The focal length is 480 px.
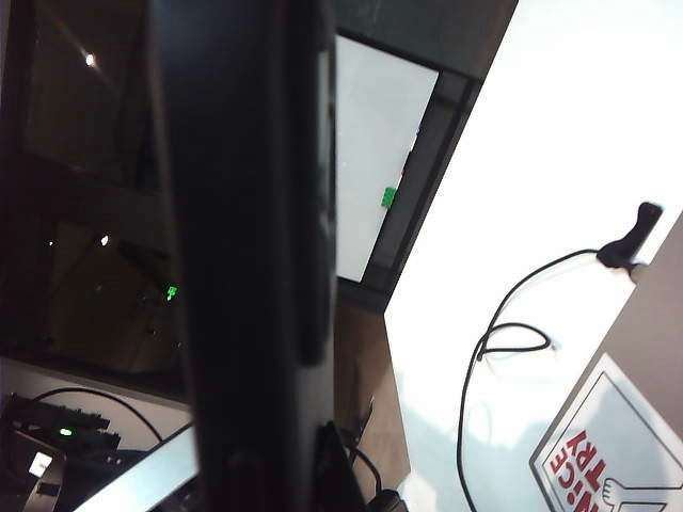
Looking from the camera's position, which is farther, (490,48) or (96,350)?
(96,350)

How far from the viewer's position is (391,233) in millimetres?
2851

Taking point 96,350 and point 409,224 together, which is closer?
point 409,224

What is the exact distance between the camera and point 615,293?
321 millimetres

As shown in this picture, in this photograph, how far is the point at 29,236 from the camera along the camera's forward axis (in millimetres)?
3160

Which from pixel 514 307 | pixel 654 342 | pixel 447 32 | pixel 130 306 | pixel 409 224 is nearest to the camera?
pixel 654 342

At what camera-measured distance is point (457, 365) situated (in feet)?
1.704

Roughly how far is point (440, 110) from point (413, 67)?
0.263 meters

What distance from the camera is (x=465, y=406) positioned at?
1.547ft

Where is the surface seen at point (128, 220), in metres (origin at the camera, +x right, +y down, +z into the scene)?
(-1.388, -0.216, 3.088)

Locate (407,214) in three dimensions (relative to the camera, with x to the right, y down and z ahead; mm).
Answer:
(345, -229, 2810)

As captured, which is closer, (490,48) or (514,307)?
(514,307)

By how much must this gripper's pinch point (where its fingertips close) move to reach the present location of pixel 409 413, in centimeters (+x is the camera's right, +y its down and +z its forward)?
(8.7, 16.3, 51.7)

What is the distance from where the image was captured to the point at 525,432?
368mm

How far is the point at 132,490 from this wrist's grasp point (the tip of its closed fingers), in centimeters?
11.5

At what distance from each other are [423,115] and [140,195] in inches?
70.32

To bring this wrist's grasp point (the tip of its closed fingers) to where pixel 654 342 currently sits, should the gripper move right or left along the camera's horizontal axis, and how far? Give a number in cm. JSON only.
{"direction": "right", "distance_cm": 16.7}

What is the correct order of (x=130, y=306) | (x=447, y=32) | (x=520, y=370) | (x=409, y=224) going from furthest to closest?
1. (x=130, y=306)
2. (x=409, y=224)
3. (x=447, y=32)
4. (x=520, y=370)

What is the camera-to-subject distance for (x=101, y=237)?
3.183 m

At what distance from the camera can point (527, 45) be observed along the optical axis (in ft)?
2.007

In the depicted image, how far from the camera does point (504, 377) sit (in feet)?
1.381

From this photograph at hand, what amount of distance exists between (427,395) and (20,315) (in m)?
3.652

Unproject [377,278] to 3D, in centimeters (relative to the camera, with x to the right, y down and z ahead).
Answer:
(18.1, 15.0, 295.7)

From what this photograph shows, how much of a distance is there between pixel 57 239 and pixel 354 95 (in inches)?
84.66

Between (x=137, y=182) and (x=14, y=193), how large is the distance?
2.536 feet

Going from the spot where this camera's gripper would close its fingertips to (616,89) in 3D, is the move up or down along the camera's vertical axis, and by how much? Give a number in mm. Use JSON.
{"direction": "up", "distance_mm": 170}

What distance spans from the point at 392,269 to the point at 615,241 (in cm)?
262.1
